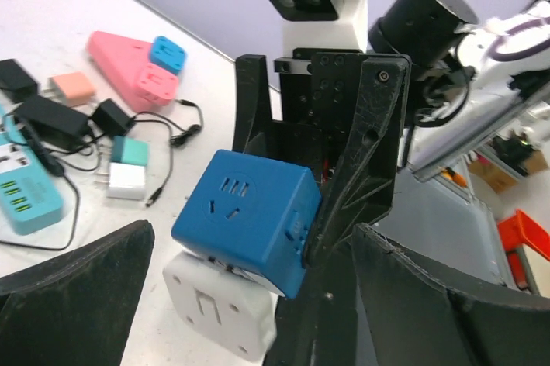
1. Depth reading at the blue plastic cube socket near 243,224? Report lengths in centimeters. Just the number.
16.5
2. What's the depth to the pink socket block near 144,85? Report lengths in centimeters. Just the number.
48.4
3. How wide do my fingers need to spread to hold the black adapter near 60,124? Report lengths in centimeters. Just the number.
4.9
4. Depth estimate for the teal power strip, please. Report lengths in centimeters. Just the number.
35.1
